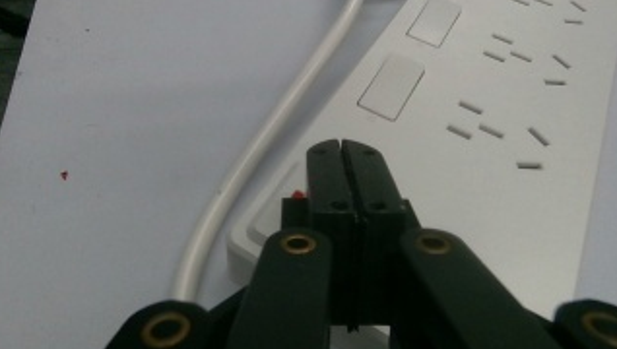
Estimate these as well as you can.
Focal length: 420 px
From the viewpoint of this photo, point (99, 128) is 15.5 centimetres away.
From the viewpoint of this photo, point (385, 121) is 13.7 centimetres away.
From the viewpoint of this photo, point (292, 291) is 6.1 centimetres away.
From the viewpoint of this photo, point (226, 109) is 16.6 centimetres away.
